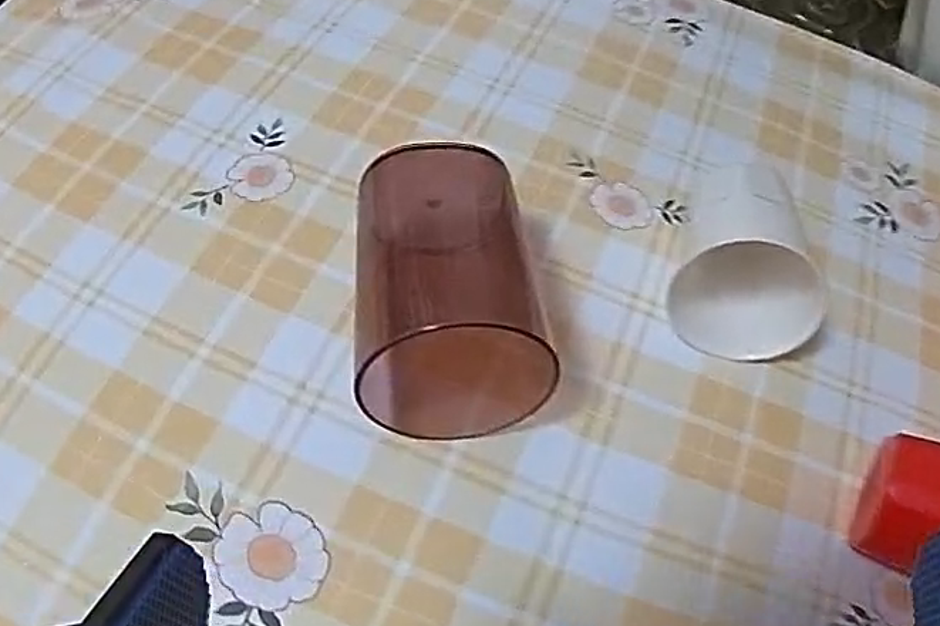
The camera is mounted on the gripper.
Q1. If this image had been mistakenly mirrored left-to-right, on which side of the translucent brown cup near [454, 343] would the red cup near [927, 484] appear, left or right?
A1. left

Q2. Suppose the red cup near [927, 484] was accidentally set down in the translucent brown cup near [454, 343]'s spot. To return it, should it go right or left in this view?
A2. right

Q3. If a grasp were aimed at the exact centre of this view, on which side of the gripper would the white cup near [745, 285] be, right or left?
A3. right

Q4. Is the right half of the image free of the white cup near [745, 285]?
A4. no

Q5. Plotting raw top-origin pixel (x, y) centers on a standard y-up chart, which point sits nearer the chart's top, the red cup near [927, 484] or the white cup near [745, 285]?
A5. the red cup

